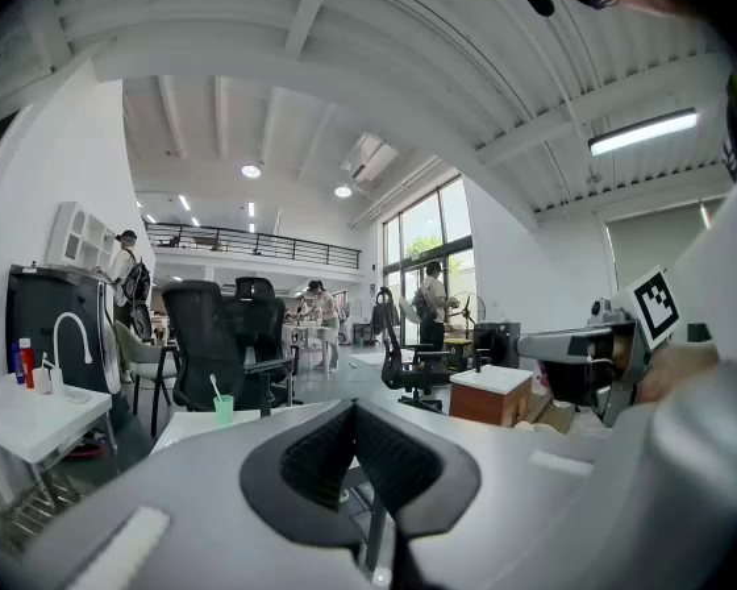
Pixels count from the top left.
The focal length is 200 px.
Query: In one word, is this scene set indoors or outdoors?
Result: Indoors
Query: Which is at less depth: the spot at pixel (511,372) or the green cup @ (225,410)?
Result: the green cup @ (225,410)
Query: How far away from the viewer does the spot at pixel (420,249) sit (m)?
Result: approx. 5.6 m
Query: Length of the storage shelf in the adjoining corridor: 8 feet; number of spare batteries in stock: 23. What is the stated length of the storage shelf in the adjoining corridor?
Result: 8 feet
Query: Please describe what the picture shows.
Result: The picture shows a wide-angle view of a bright, high-ceilinged workspace with office chairs, tables and several people, seen from behind a dark gripper in the foreground.
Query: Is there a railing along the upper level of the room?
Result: Yes, there is.
